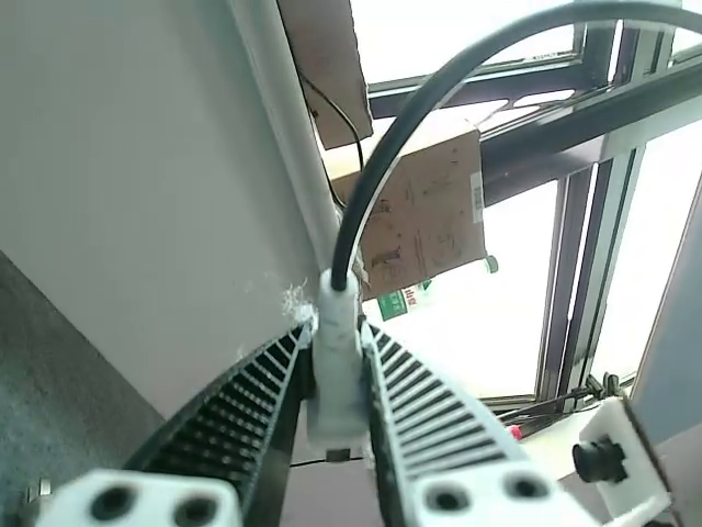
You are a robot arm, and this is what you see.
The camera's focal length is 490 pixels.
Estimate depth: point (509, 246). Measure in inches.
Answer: Point (509, 246) sits about 42.4 in away.
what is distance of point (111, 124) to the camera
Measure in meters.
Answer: Roughly 0.363 m.
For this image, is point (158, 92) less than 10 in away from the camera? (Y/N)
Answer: N
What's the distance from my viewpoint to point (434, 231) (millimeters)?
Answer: 561 mm or so.
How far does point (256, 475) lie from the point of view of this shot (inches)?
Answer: I'd say 3.2 in.
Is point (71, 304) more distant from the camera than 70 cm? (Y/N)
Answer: N
